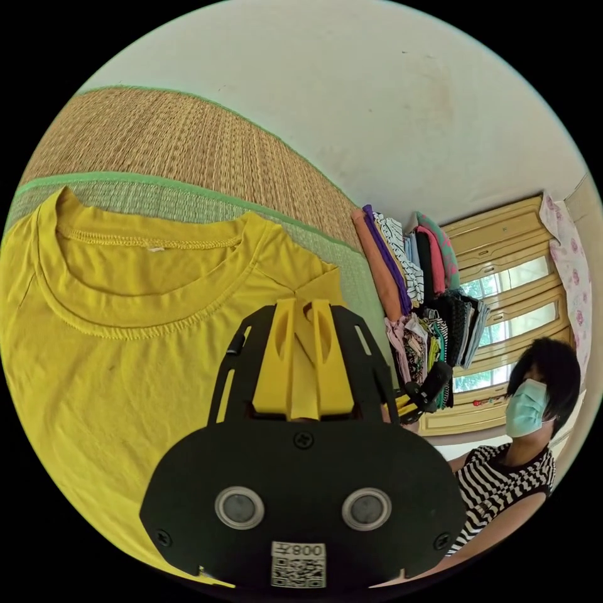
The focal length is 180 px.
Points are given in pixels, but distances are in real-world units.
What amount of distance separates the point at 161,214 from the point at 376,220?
0.86 m

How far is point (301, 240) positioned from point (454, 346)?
1.56 m

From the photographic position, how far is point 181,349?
0.624ft

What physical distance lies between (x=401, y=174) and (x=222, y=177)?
103.2cm

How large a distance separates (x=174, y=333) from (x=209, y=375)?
7.3cm

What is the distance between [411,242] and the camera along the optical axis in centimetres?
127.8

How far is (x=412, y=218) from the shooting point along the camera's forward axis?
1.29 metres

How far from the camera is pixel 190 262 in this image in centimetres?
21.6

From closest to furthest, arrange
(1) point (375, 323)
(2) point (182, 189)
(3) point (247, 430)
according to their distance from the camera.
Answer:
1. (3) point (247, 430)
2. (2) point (182, 189)
3. (1) point (375, 323)

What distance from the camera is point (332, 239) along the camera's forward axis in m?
0.59

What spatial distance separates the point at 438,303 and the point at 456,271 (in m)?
0.34

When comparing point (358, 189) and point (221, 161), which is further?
point (358, 189)

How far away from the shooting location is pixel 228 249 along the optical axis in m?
0.27

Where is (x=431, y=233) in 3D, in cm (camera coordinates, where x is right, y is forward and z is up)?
(104.8, 116.5, 60.4)

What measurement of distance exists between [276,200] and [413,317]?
1100mm

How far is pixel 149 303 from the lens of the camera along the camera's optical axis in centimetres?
16.6

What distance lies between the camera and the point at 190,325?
0.20 meters

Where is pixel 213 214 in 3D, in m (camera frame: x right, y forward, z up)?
(-0.158, 0.259, 0.160)

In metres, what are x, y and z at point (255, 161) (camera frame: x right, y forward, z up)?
(-0.130, 0.371, 0.392)

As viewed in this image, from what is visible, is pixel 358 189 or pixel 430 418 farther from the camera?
pixel 430 418

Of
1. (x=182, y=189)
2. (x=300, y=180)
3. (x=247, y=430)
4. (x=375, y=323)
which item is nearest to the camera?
(x=247, y=430)

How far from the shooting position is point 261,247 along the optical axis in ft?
1.01

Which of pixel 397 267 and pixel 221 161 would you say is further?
pixel 397 267
